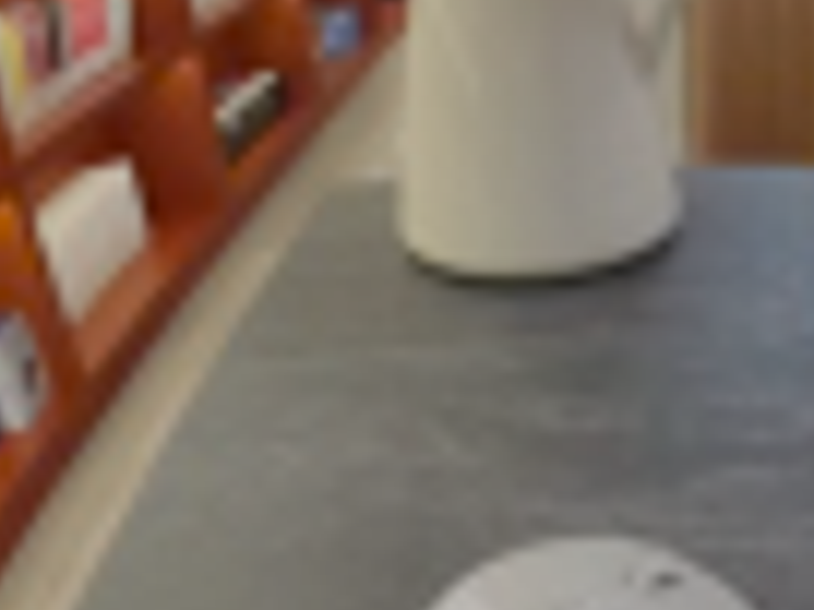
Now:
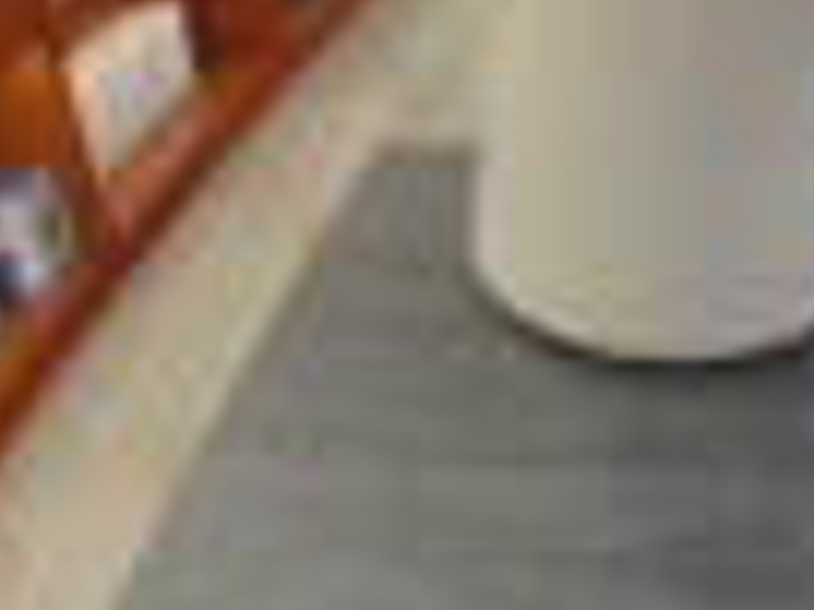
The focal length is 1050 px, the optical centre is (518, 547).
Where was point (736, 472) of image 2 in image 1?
[594, 330]
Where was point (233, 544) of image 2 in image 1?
[246, 406]
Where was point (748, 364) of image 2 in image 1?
[606, 274]
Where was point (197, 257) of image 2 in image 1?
[165, 395]
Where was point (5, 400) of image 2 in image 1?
out of view
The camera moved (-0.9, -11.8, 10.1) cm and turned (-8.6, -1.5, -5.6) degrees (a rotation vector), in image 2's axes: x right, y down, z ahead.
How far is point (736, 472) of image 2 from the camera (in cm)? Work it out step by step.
Same point in image 1: (594, 330)
Lens distortion: small
Without the rotation = (594, 330) rotated by (8.6, 1.5, 5.6) degrees = (655, 169)
Shift in y = 169 - 472 = -303 px
Pixels from centre = 169 - 547 = -378 px
Depth = (focal length * move down - pixels from centre * move ahead) / shift = (1050 * (-11.8) - (-378) * 10.1) / (-303) = (-12390 - (-3817.8)) / (-303) = -8572.2 / (-303) = 28.3 cm
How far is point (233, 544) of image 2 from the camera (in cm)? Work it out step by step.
Same point in image 1: (246, 406)
Lens distortion: too large to triangulate
Depth ≈ 27.1 cm
